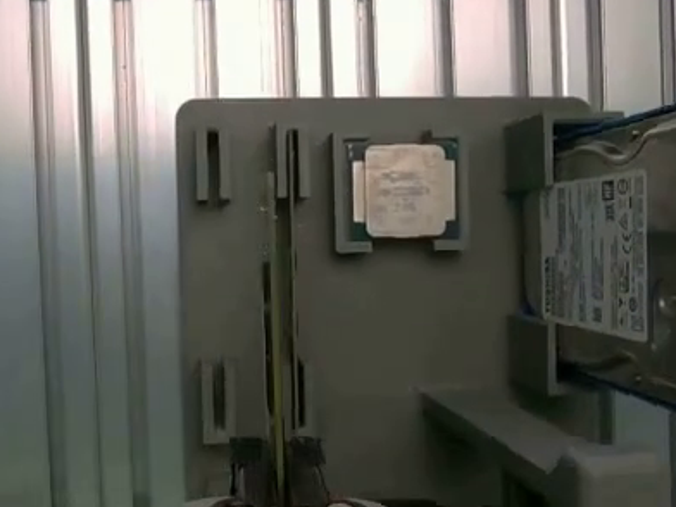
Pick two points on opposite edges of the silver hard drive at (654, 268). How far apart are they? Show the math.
Real span: about 10.1 cm
Edges: (652, 397), (657, 111)
Apparent span = sqrt((657 - 652)^2 + (397 - 111)^2) = 286 px
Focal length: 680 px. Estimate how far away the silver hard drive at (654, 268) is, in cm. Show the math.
Depth = focal length * real span / apparent span = 680 * 10.1 / 286 = 24.0 cm
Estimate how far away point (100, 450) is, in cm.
32.7
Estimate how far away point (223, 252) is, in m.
0.33
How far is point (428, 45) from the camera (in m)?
0.34
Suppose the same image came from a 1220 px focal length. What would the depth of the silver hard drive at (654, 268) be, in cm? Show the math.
Depth = focal length * real span / apparent span = 1220 * 10.1 / 286 = 43.1 cm
